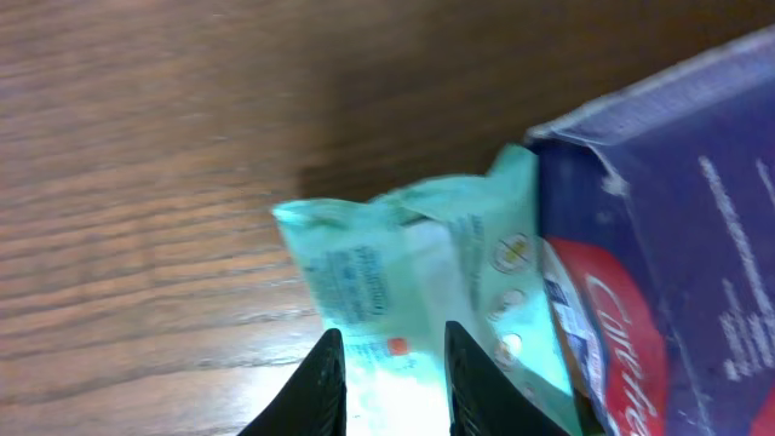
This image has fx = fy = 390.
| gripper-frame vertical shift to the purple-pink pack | 5 centimetres up |
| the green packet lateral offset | 1 centimetre right |
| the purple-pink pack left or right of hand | Right |
